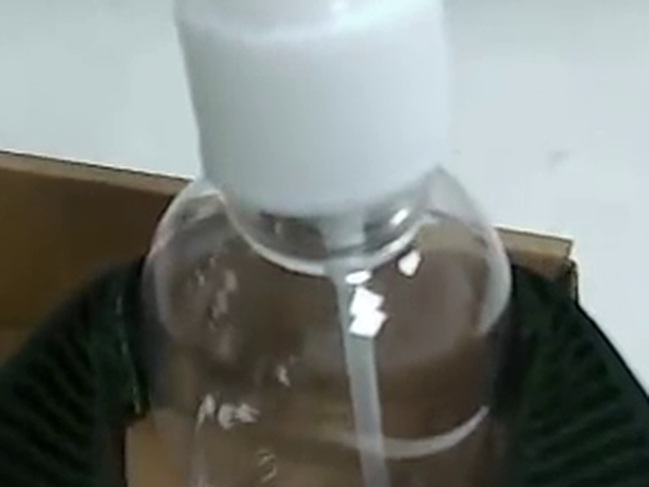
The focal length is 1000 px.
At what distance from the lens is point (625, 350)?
196 millimetres

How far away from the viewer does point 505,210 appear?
0.22m

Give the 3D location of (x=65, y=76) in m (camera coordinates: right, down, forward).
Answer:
(-0.064, -0.041, 0.247)

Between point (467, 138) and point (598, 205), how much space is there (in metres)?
0.03

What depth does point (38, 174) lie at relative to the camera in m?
0.16

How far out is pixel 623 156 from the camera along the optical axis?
225mm

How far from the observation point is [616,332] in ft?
0.65

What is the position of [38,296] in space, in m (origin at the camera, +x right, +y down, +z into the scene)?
(-0.053, 0.010, 0.186)

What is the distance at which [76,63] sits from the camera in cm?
25.0

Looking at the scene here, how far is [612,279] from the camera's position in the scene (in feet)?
0.68

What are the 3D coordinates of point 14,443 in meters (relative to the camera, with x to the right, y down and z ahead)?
(-0.030, 0.019, 0.099)

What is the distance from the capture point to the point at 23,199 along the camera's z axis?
166 millimetres

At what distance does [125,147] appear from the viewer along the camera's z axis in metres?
0.23
